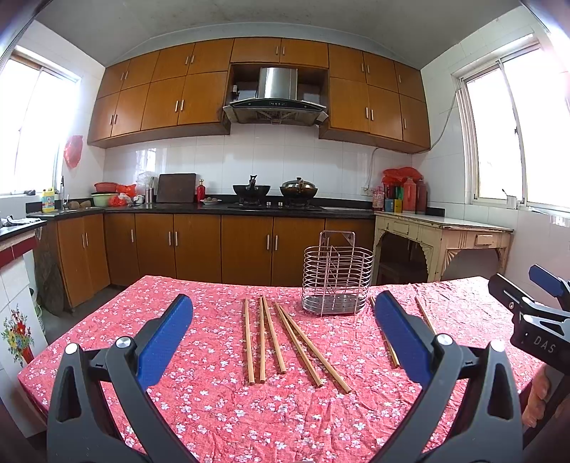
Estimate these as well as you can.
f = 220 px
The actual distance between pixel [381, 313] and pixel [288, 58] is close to 2.15 meters.
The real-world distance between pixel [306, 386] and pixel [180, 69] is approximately 2.34 meters.
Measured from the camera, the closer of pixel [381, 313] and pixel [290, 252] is pixel [381, 313].
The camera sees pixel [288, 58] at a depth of 1.53 meters.
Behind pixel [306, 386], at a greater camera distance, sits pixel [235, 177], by 1.79 meters.
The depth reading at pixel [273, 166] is 2.04 meters.
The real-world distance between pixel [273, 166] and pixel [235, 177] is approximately 0.37 meters.
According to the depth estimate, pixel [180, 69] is 1.47 meters from the camera.
